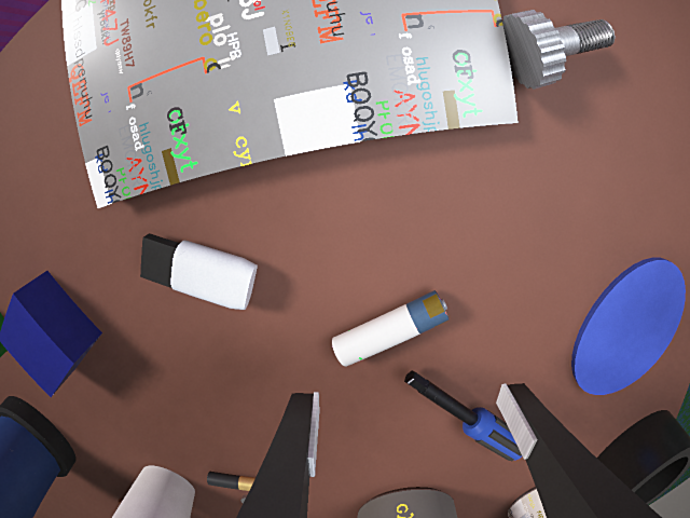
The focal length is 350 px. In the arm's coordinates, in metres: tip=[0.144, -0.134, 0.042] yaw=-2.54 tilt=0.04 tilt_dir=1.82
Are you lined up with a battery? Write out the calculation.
Battery: at (390, 329)
Spot straight below the gripper: (399, 335)
Offset right in the image ≈ -0.004 m
Offset up in the image ≈ 0.003 m
Image right, in the arm's axes = (cos(yaw), sin(yaw)) = (cos(-2.54), sin(-2.54)) = (-0.824, -0.566)
Image up, in the arm's axes = (-sin(yaw), cos(yaw)) = (0.566, -0.824)
Move = offset right × image right + offset up × image up = -0.004 × (-0.824, -0.566) + 0.003 × (0.566, -0.824) = (0.005, 0.000) m
Target = tip + move = (0.144, -0.134) + (0.005, 0.000) = (0.149, -0.134) m
Length of the move = √(0.005² + 0.000²) = 0.005 m
Lined up (within 0.02 m)? 0.005 < 0.02, so yes
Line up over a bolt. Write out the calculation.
Bolt: at (546, 48)
Spot straight below the gripper: (399, 335)
Offset right in the image ≈ 0.041 m
Offset up in the image ≈ 0.114 m
Image right, in the arm's axes = (cos(yaw), sin(yaw)) = (cos(-2.54), sin(-2.54)) = (-0.824, -0.566)
Image up, in the arm's axes = (-sin(yaw), cos(yaw)) = (0.566, -0.824)
Move = offset right × image right + offset up × image up = 0.041 × (-0.824, -0.566) + 0.114 × (0.566, -0.824) = (0.031, -0.117) m
Target = tip + move = (0.144, -0.134) + (0.031, -0.117) = (0.175, -0.251) m
Length of the move = √(0.031² + (-0.117)²) = 0.121 m
Lined up before moving (within 0.02 m)? 0.121 ≥ 0.02, so no
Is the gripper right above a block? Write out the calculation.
Block: at (46, 332)
Spot straight below the gripper: (399, 335)
Offset right in the image ≈ -0.172 m
Offset up in the image ≈ -0.002 m
Image right, in the arm's axes = (cos(yaw), sin(yaw)) = (cos(-2.54), sin(-2.54)) = (-0.824, -0.566)
Image up, in the arm's axes = (-sin(yaw), cos(yaw)) = (0.566, -0.824)
Move = offset right × image right + offset up × image up = -0.172 × (-0.824, -0.566) + (-0.002) × (0.566, -0.824) = (0.141, 0.099) m
Target = tip + move = (0.144, -0.134) + (0.141, 0.099) = (0.285, -0.035) m
Length of the move = √(0.141² + 0.099²) = 0.172 m
Lined up (within 0.02 m)? 0.172 ≥ 0.02, so no
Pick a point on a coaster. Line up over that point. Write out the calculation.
Coaster: at (629, 326)
Spot straight below the gripper: (399, 335)
Offset right in the image ≈ 0.142 m
Offset up in the image ≈ -0.010 m (measured parallel to the ground, though from here the point appears above the landing spot)
Image right, in the arm's axes = (cos(yaw), sin(yaw)) = (cos(-2.54), sin(-2.54)) = (-0.824, -0.566)
Image up, in the arm's axes = (-sin(yaw), cos(yaw)) = (0.566, -0.824)
Move = offset right × image right + offset up × image up = 0.142 × (-0.824, -0.566) + (-0.010) × (0.566, -0.824) = (-0.123, -0.072) m
Target = tip + move = (0.144, -0.134) + (-0.123, -0.072) = (0.021, -0.206) m
Length of the move = √((-0.123)² + (-0.072)²) = 0.143 m
Lined up before moving (within 0.02 m)? 0.143 ≥ 0.02, so no
